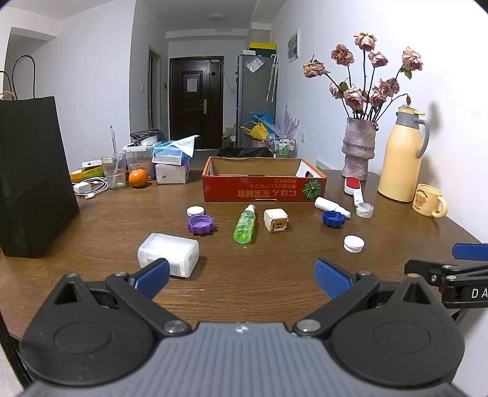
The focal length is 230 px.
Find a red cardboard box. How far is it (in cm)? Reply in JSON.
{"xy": [264, 189], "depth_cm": 59.2}
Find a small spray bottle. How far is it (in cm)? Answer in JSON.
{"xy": [245, 224], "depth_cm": 43.3}
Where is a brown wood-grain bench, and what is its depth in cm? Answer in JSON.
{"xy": [259, 275], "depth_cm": 34.9}
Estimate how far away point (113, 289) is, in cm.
7.8
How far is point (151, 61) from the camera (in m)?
3.333
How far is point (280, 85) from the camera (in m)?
2.831
